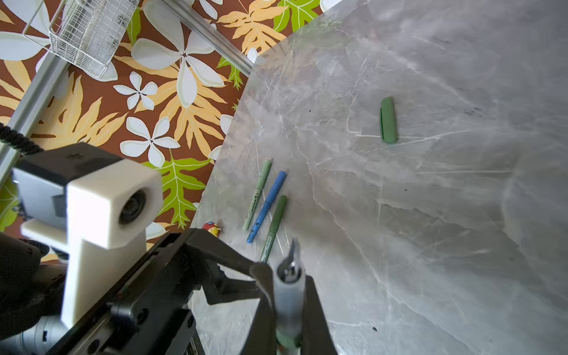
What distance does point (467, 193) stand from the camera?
0.172m

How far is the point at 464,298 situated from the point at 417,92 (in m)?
0.199

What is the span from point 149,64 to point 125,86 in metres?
0.091

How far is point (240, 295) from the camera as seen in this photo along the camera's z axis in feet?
0.548

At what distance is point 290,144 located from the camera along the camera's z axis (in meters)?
0.384

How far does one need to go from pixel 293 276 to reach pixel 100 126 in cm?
67.8

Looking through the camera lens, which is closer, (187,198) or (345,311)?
(345,311)

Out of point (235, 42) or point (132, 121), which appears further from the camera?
point (235, 42)

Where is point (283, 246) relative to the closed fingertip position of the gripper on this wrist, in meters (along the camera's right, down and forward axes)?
(0.001, 0.051, 0.214)

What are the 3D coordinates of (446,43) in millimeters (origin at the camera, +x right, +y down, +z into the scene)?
(187, -144, 229)

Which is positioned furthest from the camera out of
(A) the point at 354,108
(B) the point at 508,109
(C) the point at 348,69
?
(C) the point at 348,69

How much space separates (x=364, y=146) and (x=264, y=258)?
0.716 feet

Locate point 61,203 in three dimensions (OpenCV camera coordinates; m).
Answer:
(-0.091, 0.010, 0.082)

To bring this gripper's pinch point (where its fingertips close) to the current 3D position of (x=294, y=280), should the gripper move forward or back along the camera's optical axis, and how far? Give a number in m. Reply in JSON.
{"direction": "back", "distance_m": 0.027}

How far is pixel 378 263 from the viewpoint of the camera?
20.4 centimetres

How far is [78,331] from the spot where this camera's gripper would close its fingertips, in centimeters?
11.0

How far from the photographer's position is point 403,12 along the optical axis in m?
0.290

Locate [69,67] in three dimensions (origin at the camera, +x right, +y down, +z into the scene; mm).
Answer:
(-512, -244, 476)

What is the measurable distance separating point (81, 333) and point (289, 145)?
1.082ft

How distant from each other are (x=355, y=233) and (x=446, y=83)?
181 millimetres

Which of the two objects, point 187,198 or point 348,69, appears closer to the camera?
point 348,69

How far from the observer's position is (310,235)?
279 millimetres

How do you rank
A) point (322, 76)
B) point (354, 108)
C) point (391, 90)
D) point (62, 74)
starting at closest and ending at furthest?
point (391, 90) < point (354, 108) < point (322, 76) < point (62, 74)

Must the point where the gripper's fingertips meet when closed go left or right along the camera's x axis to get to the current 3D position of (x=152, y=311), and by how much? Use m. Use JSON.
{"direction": "left", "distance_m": 0.082}

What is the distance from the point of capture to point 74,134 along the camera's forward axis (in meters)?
0.492

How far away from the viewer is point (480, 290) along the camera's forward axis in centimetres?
14.9

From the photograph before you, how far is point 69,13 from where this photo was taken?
0.466 meters
